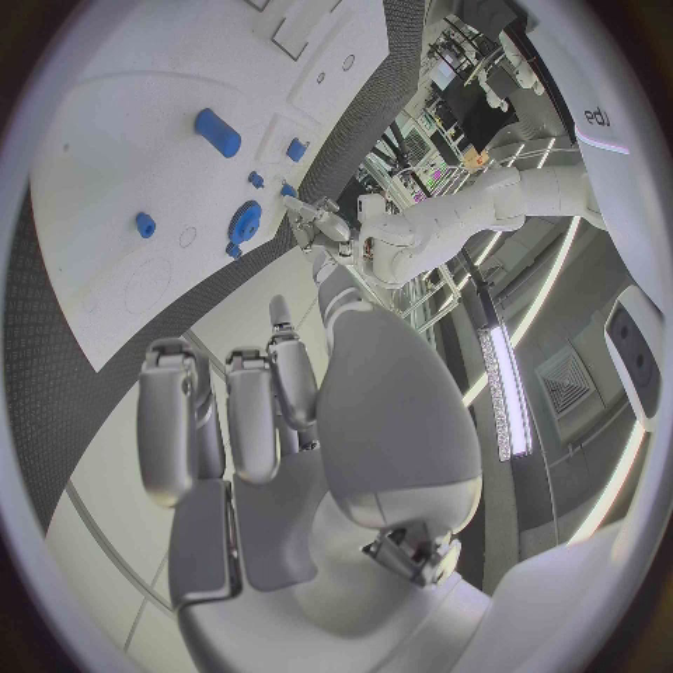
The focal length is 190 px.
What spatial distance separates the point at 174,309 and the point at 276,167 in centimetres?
23.5

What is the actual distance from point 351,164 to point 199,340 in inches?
38.37

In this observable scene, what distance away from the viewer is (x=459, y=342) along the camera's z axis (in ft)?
8.568

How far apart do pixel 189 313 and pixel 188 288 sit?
2.82 inches

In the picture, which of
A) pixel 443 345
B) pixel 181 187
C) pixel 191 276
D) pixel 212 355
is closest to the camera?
pixel 181 187

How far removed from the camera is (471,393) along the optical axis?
1.394m

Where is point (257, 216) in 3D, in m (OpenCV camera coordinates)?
(-0.115, -0.151, 0.261)

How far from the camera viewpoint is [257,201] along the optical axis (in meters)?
0.258

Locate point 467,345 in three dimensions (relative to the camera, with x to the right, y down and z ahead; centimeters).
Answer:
(208.4, 10.7, 244.6)

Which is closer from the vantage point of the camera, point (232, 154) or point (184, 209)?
point (232, 154)

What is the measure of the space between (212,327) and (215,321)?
3.2 centimetres

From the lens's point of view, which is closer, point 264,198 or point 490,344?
point 264,198

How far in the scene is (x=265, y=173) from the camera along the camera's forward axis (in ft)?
0.732

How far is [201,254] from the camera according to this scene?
0.219 m

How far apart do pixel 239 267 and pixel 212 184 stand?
0.767ft

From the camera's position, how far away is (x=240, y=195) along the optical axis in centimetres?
21.2

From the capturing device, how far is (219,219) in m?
0.207

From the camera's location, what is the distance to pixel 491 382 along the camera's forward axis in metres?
0.497

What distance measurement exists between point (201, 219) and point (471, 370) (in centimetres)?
303.5

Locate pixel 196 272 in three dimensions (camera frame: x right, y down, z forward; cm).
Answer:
(-19.9, -7.7, 23.6)

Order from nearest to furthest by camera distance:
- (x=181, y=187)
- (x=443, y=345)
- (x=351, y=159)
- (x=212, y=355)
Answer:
(x=181, y=187), (x=351, y=159), (x=212, y=355), (x=443, y=345)

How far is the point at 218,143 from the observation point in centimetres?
8.9

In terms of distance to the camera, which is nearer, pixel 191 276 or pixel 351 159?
pixel 191 276
